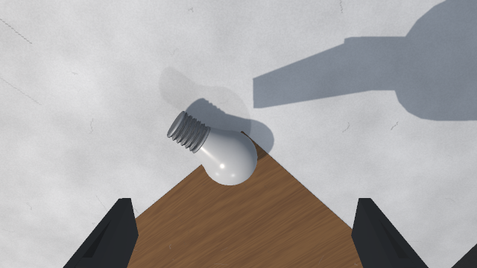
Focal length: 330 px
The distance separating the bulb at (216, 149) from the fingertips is 65mm.
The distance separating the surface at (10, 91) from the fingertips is 157mm.
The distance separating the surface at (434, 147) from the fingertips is 147mm.
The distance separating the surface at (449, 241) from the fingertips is 207mm.
